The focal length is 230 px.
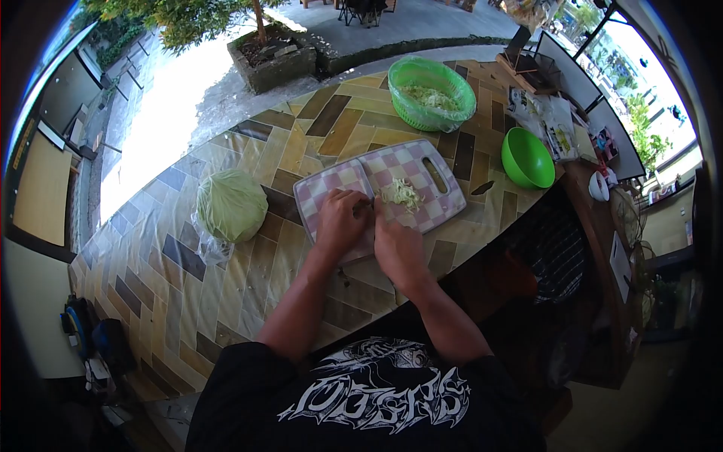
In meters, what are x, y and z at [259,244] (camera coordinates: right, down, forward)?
(-0.212, 0.052, 0.458)

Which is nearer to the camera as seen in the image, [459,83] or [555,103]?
[459,83]

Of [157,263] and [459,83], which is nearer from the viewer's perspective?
[157,263]

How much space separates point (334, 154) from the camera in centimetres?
53.2

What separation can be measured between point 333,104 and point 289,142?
0.17 m

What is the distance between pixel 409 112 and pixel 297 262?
40.7 cm

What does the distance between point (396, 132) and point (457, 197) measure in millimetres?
227

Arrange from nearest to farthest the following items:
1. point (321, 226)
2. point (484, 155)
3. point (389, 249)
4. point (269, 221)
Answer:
point (389, 249) < point (321, 226) < point (269, 221) < point (484, 155)

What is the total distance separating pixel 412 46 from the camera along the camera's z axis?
2.16m

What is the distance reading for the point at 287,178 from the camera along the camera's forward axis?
0.51 meters

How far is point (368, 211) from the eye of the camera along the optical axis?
0.46 m

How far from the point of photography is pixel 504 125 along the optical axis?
2.073ft

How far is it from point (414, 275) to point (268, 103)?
2.13 m

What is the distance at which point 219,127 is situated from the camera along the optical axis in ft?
5.71

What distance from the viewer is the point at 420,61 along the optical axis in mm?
500

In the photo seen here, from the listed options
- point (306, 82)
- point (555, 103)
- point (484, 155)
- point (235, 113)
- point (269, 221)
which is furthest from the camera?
point (306, 82)

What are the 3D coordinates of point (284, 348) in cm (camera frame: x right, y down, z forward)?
(-12.7, 21.8, 33.4)

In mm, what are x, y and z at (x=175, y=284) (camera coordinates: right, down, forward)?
(-438, 153, 409)

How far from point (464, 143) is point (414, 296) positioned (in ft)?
1.49

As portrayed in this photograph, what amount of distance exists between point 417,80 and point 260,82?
178.4 centimetres

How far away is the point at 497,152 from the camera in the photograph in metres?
0.58

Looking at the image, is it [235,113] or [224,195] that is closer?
[224,195]

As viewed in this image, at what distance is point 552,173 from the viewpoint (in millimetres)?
477
